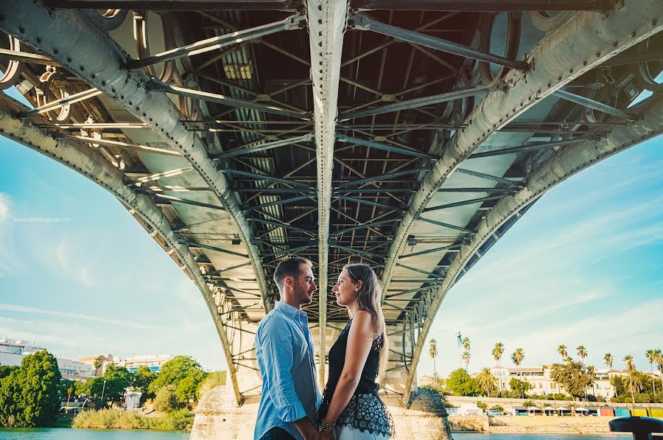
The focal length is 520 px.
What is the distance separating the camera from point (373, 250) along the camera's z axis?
21.9 meters

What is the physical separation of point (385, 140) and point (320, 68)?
5045 millimetres

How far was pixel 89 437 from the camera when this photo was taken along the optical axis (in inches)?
1839

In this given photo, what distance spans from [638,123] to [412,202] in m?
6.26

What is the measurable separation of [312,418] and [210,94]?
7206mm

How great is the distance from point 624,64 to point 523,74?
2.55m

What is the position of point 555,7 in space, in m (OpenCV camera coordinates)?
(2.75, -2.62, 6.41)

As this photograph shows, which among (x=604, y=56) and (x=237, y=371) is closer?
(x=604, y=56)

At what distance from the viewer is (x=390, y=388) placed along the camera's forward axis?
30984mm

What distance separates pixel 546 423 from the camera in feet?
225

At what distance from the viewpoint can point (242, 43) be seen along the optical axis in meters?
10.0

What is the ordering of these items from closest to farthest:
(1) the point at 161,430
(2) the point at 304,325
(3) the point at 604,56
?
(2) the point at 304,325
(3) the point at 604,56
(1) the point at 161,430

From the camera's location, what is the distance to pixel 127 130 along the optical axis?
1242 cm

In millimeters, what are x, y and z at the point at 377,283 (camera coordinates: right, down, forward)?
(307, 422, 3475)

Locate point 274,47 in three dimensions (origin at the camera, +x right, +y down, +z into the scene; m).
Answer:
(-1.03, -3.12, 9.45)

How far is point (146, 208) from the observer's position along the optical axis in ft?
48.3

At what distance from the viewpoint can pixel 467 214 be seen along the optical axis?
682 inches

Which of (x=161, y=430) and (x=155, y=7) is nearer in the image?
(x=155, y=7)

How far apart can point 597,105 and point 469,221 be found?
9478mm

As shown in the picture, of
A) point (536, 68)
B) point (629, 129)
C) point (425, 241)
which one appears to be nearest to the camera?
point (536, 68)

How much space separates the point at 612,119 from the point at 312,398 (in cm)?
953

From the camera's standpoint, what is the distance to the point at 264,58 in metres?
11.4
